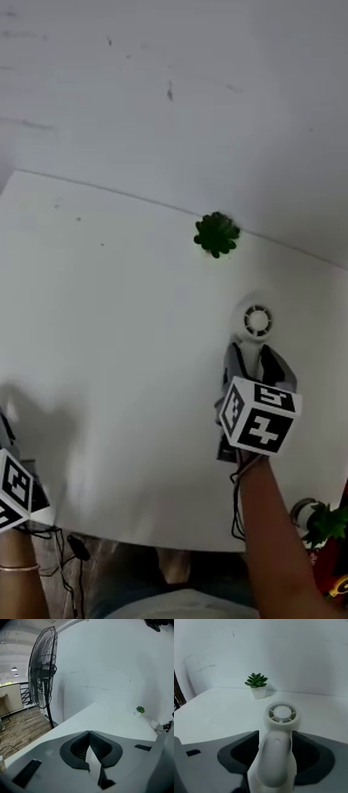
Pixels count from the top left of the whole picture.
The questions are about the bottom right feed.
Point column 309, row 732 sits 12.1 cm from the camera.
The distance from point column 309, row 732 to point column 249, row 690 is 27.2 cm.
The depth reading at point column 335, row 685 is 16.6 cm.
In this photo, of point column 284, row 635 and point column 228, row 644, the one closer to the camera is point column 284, row 635.
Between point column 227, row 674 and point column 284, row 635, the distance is 30.1 cm.
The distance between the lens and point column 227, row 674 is 33.0 cm.
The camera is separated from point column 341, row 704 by 14.7 cm.
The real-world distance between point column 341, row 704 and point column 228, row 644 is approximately 50.2 cm.
